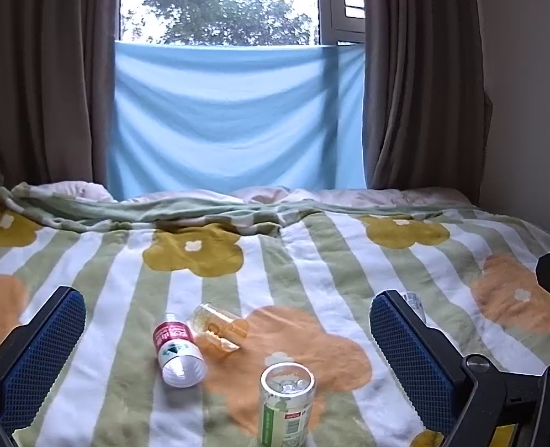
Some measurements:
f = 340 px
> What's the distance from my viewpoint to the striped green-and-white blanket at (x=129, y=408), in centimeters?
Looks like 37.4 centimeters.
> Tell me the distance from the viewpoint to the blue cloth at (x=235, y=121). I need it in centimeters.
128.7 centimeters, roughly.
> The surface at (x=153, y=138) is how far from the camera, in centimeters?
Estimated at 124.7 centimeters.
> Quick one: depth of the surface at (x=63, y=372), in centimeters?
It's 40.2 centimeters away.
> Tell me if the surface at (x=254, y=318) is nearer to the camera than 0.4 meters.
no
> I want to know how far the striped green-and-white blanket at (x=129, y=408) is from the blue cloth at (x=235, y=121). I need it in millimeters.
That's roughly 1122 millimeters.
